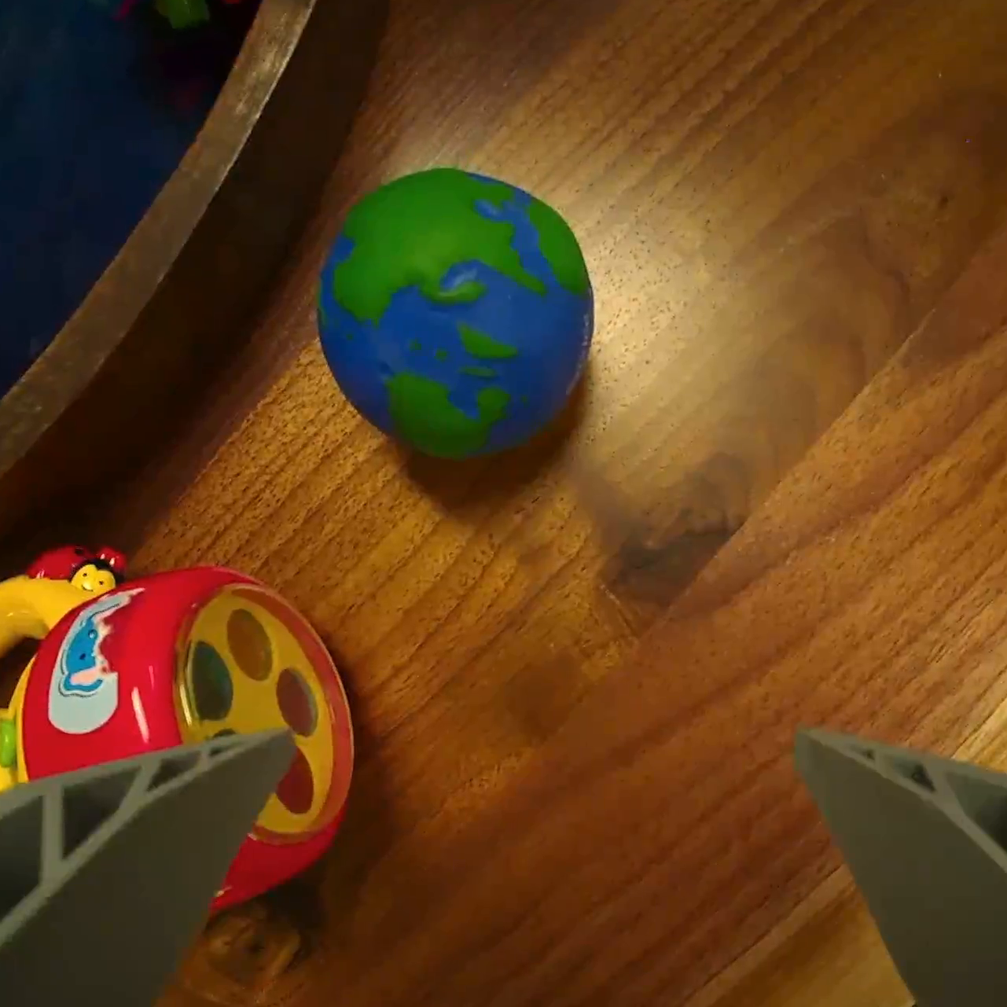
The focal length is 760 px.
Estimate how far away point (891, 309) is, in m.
0.20
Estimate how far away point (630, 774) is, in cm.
20.7
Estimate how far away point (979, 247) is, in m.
0.20
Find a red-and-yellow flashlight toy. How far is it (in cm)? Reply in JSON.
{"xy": [145, 712], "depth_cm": 13.9}
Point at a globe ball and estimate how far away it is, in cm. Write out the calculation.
Location: (456, 314)
Endpoints: (397, 441), (510, 184)
Span in the image = √((510 − 397)² + (441 − 184)²) = 281 px
Real span ≈ 5.9 cm
Depth = focal length × real span / span in the image = 760 × 5.9 / 281 = 16.0 cm
